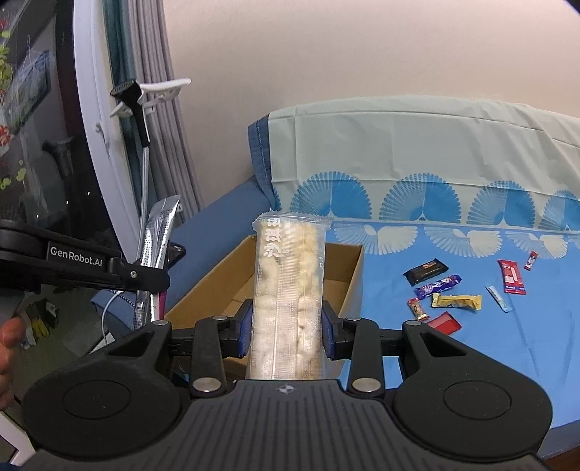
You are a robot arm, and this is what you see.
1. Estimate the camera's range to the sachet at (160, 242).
22.0 cm
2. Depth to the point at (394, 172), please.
78.5 cm
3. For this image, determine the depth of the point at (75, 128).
91.7 cm
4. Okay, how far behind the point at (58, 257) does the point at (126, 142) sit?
83.4 cm
